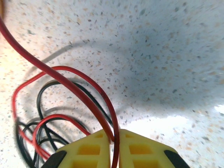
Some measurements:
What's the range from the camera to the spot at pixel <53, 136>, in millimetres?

~150 millimetres

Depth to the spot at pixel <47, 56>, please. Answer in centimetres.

~12.3 centimetres

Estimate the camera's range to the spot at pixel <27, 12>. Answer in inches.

~4.6 inches

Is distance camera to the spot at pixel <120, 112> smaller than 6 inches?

yes

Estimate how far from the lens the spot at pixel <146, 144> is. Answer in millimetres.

~70 millimetres

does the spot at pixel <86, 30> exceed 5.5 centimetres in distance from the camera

yes

